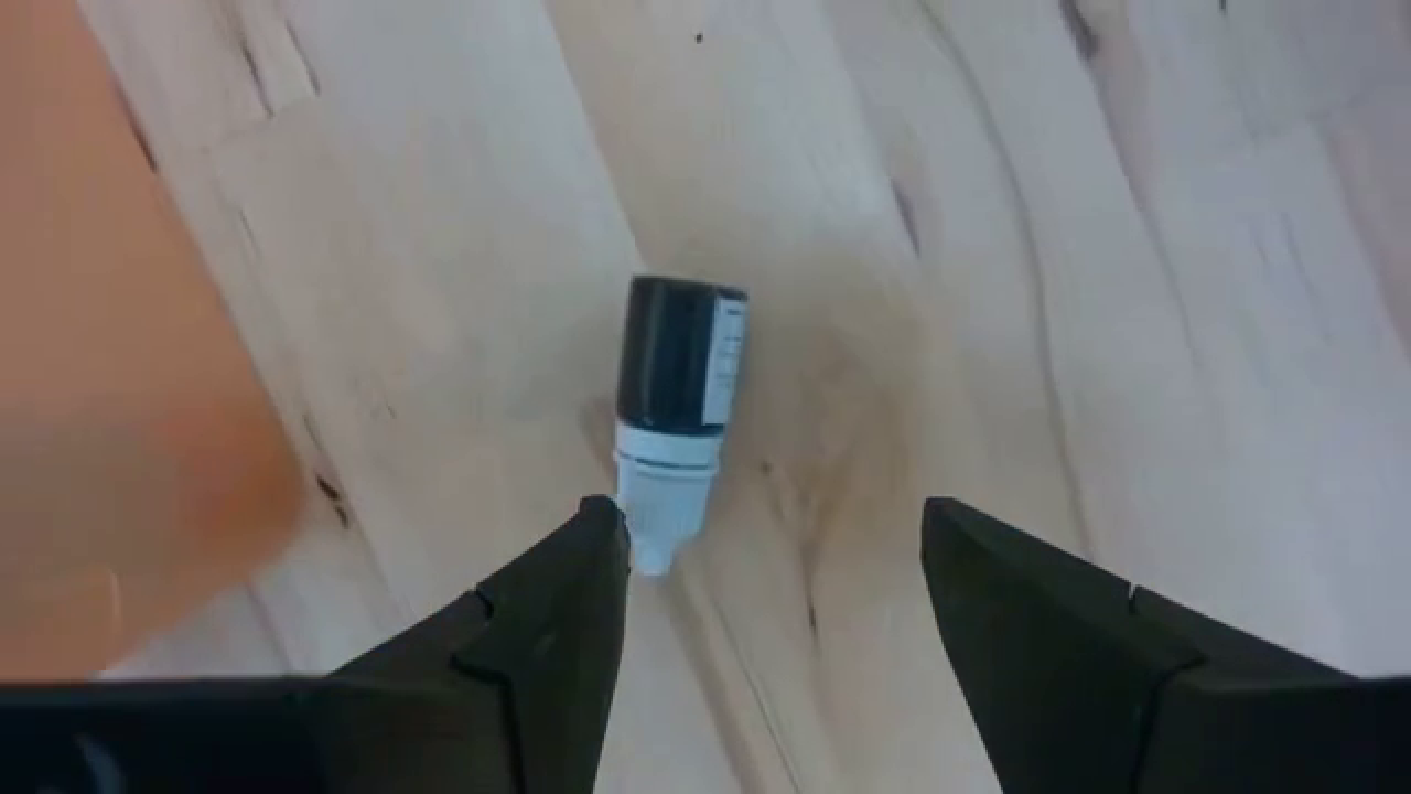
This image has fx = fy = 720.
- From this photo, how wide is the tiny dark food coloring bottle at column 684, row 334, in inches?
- 0.7 inches
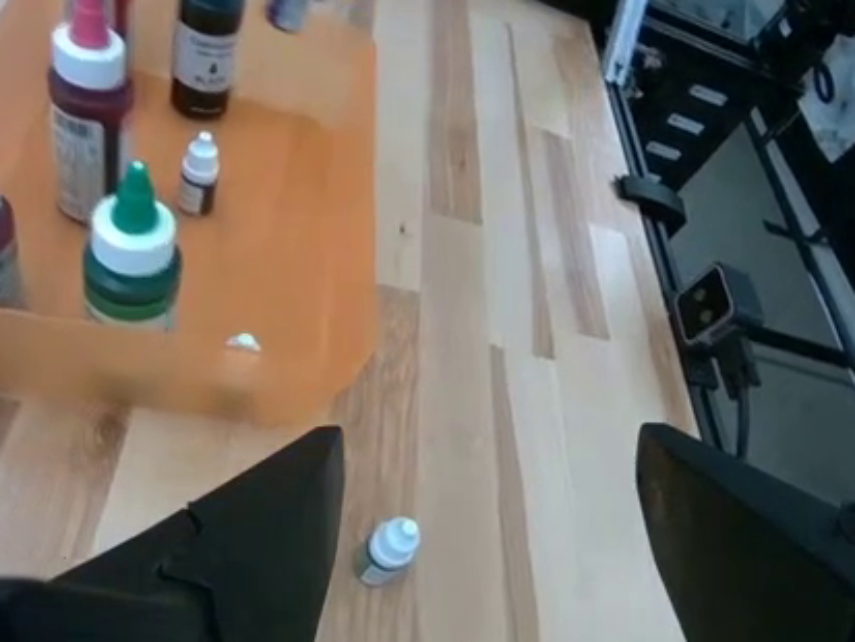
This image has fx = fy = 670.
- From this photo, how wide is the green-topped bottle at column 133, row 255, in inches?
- 1.2 inches
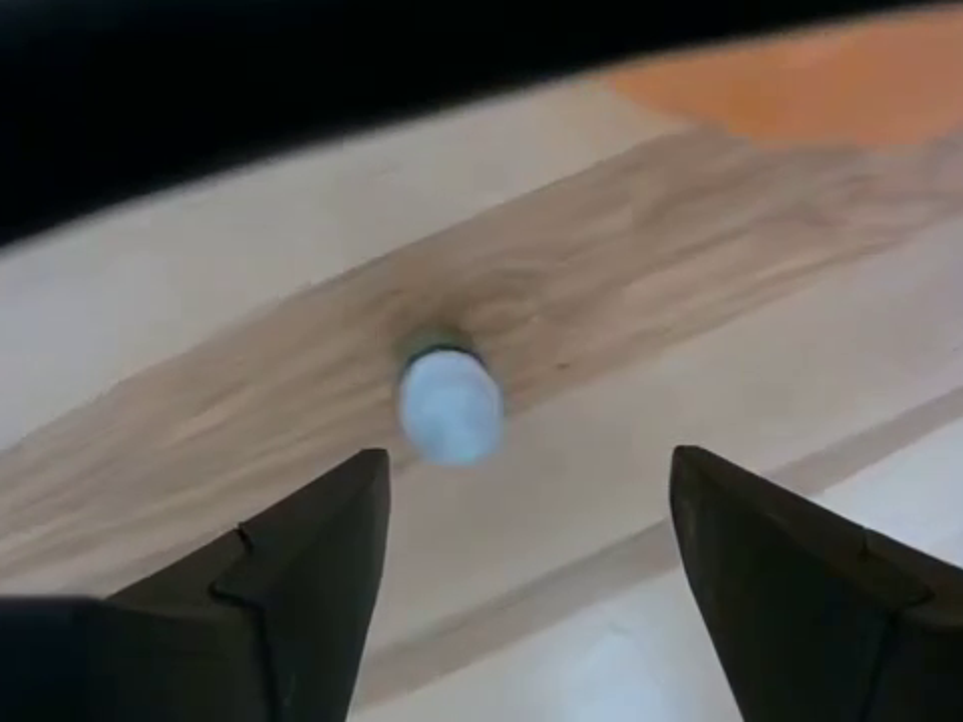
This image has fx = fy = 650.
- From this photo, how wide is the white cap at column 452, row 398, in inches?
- 0.8 inches
